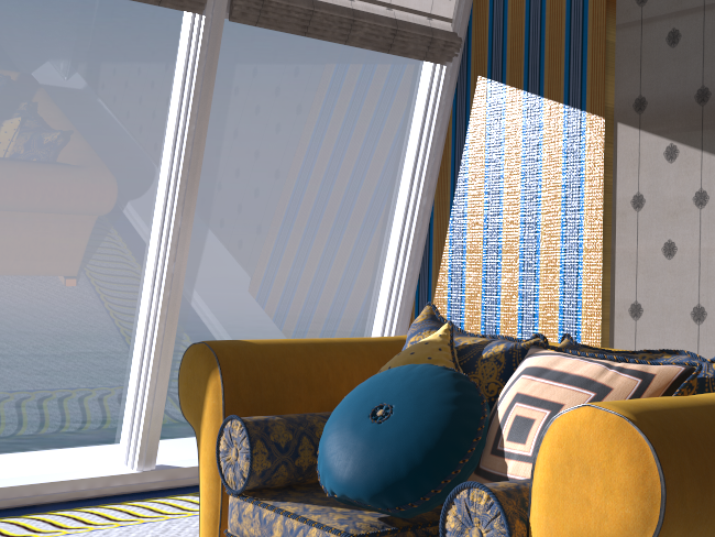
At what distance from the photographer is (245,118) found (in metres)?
28.6

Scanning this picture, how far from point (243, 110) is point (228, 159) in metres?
1.53

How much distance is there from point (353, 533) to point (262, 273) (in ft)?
88.0

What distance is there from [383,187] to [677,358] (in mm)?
28040

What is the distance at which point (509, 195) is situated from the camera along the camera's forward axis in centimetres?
482

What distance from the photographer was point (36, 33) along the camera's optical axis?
85.0ft

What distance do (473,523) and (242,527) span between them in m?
0.94

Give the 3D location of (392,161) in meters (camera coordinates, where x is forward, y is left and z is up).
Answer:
(30.34, -1.08, 3.35)

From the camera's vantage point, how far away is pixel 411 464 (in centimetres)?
232

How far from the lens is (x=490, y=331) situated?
193 inches

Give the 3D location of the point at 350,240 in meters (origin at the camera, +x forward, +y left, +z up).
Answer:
(29.97, 0.22, 0.87)

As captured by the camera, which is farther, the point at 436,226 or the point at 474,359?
the point at 436,226

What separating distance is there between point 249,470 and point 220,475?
0.57ft

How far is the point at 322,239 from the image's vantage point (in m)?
29.7

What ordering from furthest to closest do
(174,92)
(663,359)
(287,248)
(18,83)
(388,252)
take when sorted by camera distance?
(287,248) > (18,83) > (388,252) > (174,92) > (663,359)

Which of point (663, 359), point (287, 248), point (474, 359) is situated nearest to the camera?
point (663, 359)

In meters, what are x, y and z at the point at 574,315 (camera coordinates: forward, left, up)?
(4.48, -1.00, -0.21)

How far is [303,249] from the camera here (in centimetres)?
2946

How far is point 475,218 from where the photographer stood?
5012 mm

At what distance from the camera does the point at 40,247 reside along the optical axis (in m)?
25.8

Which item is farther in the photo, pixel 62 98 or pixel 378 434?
pixel 62 98

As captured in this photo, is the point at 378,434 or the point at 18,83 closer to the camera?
the point at 378,434

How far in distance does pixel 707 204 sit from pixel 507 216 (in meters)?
1.09
